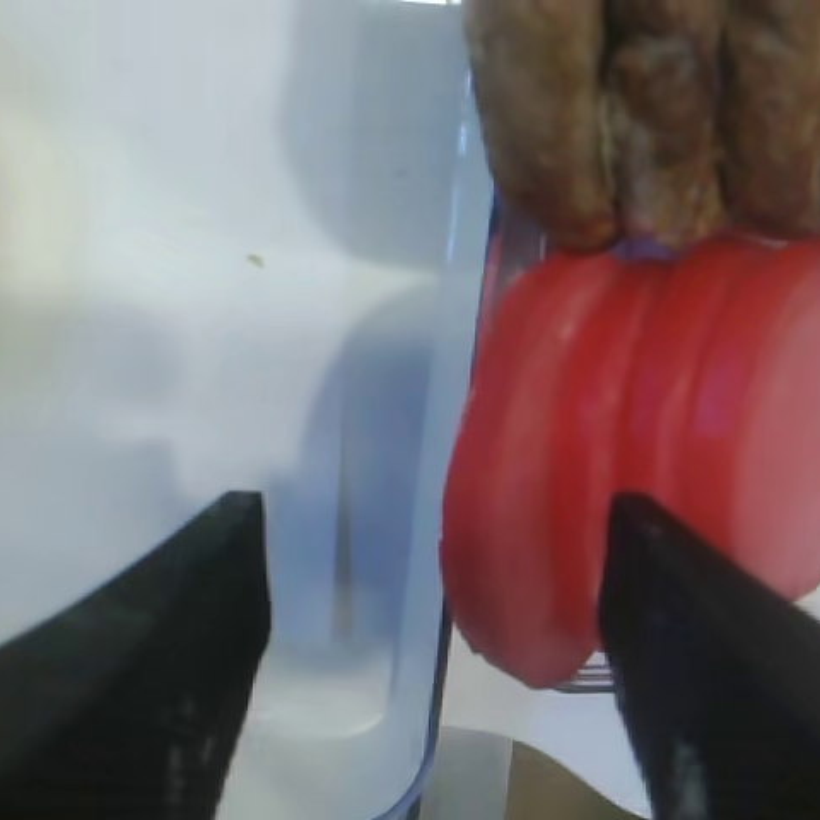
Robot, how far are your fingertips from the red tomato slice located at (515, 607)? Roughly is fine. 2 cm
